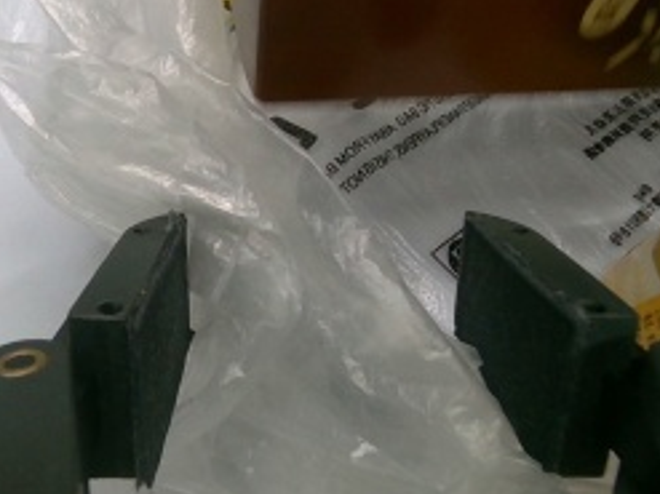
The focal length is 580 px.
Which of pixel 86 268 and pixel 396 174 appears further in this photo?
pixel 396 174

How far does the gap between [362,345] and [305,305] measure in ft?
0.040

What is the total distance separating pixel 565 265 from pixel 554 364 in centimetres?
1.5

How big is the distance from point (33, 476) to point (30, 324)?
88mm

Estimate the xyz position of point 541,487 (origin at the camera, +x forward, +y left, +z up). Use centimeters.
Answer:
(9.6, -3.2, -3.7)

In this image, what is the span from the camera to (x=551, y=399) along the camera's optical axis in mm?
78

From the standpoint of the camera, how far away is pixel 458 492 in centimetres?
9.6

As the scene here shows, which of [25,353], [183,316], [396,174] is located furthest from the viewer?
[396,174]

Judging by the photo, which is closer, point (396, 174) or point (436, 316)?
point (436, 316)

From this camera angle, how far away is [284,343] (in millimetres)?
104

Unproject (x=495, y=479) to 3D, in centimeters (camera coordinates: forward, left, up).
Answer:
(9.6, -2.6, -3.6)

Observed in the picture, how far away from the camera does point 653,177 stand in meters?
0.161

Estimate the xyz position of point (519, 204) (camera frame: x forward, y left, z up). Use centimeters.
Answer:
(15.3, -4.8, 1.1)

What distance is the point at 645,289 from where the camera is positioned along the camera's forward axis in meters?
0.102

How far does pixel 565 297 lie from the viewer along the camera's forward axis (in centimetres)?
7.7

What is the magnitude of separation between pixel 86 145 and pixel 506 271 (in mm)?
80

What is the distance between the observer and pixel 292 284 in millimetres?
105

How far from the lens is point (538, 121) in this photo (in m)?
0.166

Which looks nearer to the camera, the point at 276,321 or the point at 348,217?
the point at 276,321

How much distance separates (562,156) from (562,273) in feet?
0.294

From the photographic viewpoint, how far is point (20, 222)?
0.445 feet

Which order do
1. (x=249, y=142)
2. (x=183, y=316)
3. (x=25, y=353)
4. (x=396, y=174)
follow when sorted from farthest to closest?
(x=396, y=174), (x=249, y=142), (x=183, y=316), (x=25, y=353)

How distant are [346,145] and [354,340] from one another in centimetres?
6.6
